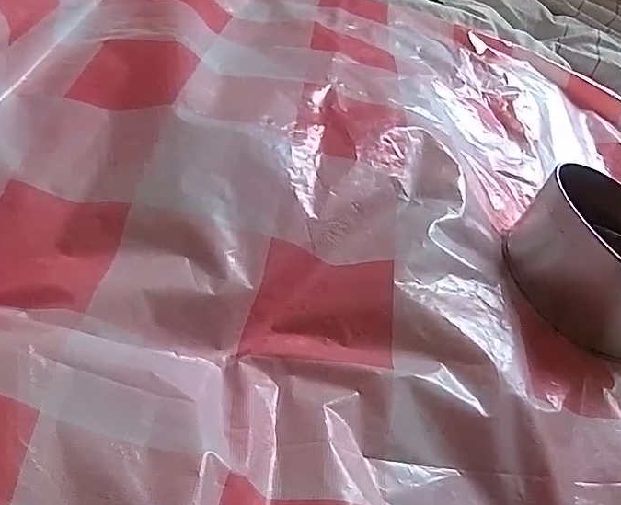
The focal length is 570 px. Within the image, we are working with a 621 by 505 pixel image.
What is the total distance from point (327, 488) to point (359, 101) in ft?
0.68

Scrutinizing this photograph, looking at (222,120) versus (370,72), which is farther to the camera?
(370,72)

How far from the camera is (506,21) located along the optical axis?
2.129 feet

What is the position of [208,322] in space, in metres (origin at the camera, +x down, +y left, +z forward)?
(0.024, 0.036, 0.197)

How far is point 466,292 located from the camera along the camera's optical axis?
8.96 inches

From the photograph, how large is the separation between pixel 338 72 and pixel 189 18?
9.3 cm

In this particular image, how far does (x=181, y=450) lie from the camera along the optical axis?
0.483 ft

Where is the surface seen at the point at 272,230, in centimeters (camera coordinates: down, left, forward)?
(-0.9, 1.5, 22.6)

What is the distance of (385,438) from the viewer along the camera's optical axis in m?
0.18

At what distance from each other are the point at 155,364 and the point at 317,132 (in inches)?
5.63

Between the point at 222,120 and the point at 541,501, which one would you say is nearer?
the point at 541,501

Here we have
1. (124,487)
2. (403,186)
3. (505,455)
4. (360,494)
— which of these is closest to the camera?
(124,487)

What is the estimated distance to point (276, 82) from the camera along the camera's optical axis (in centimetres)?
29.0

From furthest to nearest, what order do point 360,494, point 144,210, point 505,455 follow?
1. point 144,210
2. point 505,455
3. point 360,494

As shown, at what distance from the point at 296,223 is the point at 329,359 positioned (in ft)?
0.20

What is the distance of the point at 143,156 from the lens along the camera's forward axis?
0.755 ft

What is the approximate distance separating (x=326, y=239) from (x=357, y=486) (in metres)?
0.10

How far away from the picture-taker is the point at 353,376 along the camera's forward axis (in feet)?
0.63

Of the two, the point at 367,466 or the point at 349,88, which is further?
the point at 349,88

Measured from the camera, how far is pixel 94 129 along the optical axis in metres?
0.24

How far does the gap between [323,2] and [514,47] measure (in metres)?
0.17

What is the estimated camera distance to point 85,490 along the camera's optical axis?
0.13 m

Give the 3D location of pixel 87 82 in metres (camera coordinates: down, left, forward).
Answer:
(-0.087, 0.108, 0.255)
